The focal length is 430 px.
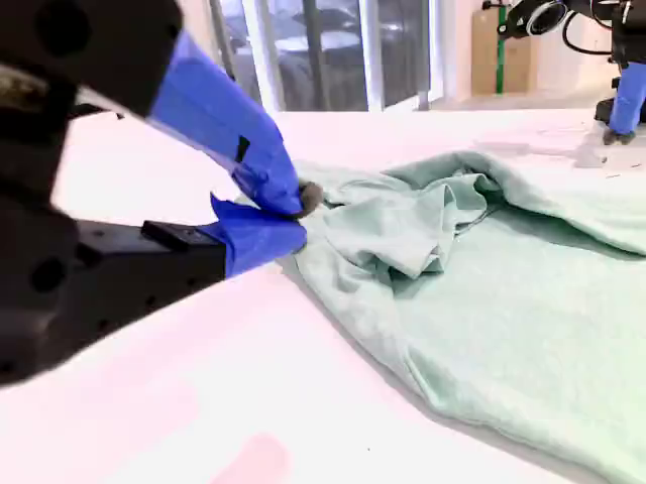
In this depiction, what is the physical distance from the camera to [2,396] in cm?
15.7
